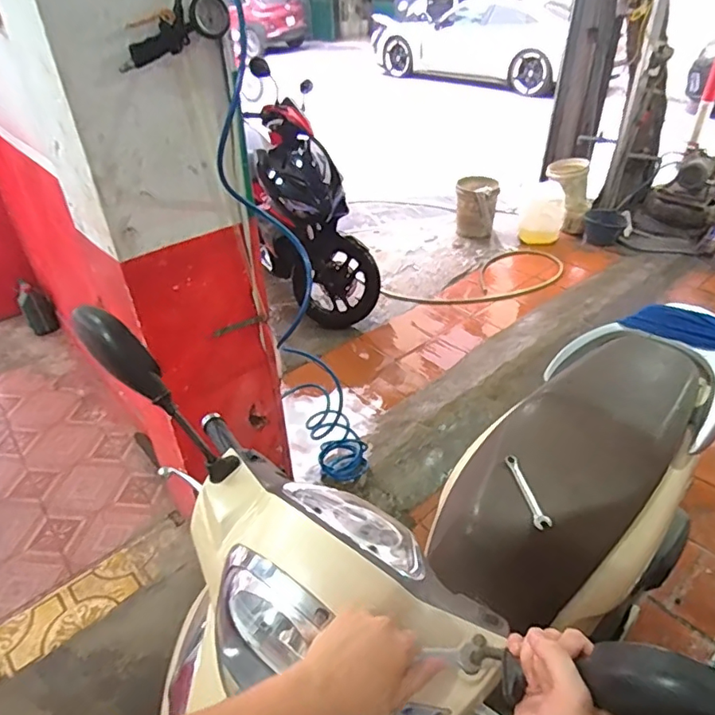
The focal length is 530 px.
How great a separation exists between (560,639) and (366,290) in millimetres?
2488

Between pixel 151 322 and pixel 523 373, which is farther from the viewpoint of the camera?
pixel 523 373

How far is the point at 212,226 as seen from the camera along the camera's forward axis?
1.264 metres

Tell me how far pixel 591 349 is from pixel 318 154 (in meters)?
1.853

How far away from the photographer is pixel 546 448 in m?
1.094

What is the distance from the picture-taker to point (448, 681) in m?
0.522

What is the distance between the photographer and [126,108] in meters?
1.027

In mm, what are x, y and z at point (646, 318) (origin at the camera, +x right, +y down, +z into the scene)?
(722, -96, 1310)

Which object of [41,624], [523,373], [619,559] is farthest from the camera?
[523,373]

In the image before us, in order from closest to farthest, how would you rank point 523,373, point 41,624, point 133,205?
1. point 133,205
2. point 41,624
3. point 523,373

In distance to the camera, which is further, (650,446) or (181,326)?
(181,326)

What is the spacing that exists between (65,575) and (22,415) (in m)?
0.924

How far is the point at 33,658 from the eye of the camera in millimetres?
1516

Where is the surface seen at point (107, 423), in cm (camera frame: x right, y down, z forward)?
(-106.0, 28.0, 230.8)

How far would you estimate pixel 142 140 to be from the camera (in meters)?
1.076

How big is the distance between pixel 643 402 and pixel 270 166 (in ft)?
6.882

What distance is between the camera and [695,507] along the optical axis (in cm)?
184.6

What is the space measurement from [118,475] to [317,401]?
888mm

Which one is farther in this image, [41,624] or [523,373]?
[523,373]

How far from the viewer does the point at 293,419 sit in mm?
2506

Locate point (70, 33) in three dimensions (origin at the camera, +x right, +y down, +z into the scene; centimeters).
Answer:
(-49.1, -55.5, 94.1)

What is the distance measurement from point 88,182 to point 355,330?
6.265 ft

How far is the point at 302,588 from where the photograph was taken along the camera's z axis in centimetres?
60.4
